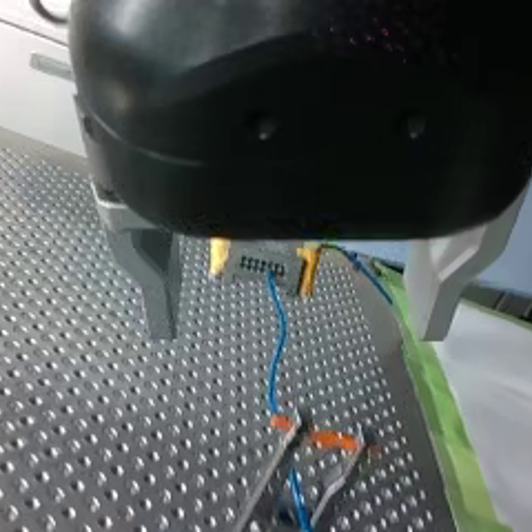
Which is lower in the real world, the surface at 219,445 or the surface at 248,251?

the surface at 219,445

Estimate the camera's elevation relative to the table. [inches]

11.5 inches

